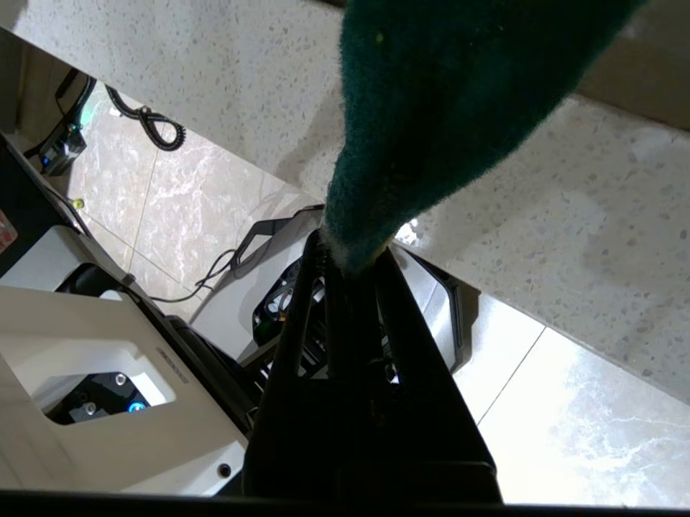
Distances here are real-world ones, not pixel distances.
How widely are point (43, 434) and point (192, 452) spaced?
11.9 centimetres

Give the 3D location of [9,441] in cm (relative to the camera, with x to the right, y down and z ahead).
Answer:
(-14.2, 7.8, 18.3)

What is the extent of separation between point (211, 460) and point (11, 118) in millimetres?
1679

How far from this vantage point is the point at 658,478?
1060mm

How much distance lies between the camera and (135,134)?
55.94 inches

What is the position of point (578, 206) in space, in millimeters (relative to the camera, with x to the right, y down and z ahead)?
(107, -24, 226)

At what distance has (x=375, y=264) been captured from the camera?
12.3cm

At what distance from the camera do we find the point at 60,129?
4.740ft

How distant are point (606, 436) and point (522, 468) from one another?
0.204m

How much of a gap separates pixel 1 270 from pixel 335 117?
0.371 metres

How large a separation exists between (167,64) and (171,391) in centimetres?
24.2

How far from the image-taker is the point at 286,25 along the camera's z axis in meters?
0.271

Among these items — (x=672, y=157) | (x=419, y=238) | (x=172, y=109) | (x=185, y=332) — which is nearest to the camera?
(x=672, y=157)

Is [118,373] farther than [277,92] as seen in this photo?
Yes

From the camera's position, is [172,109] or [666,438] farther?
[666,438]

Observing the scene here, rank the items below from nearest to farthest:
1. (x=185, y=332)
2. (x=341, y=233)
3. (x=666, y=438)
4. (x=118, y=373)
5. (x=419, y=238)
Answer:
(x=341, y=233) < (x=419, y=238) < (x=118, y=373) < (x=185, y=332) < (x=666, y=438)

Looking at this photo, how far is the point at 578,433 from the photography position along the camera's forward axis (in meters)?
1.108

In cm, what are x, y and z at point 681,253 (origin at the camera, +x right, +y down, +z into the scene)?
(14.4, -0.2, 21.4)

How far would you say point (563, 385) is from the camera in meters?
1.108

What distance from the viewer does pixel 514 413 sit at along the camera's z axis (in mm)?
1153

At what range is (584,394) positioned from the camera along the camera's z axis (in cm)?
109.5

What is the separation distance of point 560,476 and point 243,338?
2.658 ft

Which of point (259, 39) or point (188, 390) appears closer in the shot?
point (259, 39)
